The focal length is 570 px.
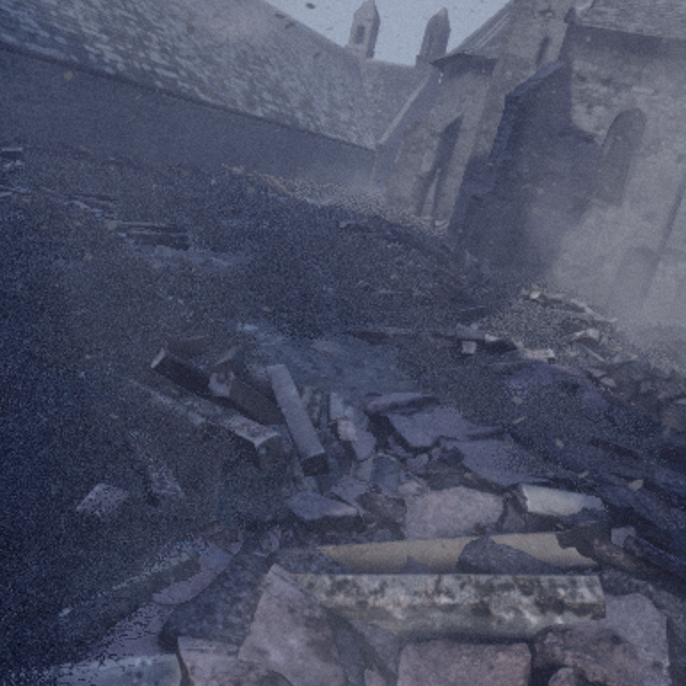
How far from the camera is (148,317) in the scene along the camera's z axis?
18.9 feet

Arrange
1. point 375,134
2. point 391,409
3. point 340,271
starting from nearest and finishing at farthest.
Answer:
point 391,409, point 340,271, point 375,134

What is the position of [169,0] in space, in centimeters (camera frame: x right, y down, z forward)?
(-699, -1401, 2282)

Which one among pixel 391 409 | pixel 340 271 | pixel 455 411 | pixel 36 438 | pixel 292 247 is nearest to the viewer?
pixel 36 438

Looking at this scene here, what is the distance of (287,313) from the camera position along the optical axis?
7167 mm

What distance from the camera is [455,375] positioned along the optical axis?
21.1ft

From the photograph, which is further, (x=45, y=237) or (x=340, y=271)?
(x=340, y=271)

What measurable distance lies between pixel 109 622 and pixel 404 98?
39.1 meters

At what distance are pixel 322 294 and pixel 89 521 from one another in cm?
545

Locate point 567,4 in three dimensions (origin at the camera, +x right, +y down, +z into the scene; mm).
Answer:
(7083, -10654, 16697)

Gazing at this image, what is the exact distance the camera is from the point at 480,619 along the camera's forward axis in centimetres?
295

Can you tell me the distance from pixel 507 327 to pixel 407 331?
2.75 m

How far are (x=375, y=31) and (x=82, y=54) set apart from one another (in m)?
29.5

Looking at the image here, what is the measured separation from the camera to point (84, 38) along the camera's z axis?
17.2 metres

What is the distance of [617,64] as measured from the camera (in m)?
14.3

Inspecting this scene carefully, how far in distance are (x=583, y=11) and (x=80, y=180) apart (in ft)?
44.4

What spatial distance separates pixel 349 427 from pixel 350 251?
784cm

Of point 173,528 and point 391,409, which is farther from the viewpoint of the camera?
point 391,409

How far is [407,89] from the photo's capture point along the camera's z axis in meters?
37.6

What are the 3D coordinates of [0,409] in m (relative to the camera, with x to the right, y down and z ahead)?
(-2.21, 0.41, 3.92)

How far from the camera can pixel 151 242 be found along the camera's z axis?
10.2 m

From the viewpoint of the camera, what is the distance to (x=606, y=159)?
49.8 feet

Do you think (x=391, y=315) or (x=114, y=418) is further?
(x=391, y=315)
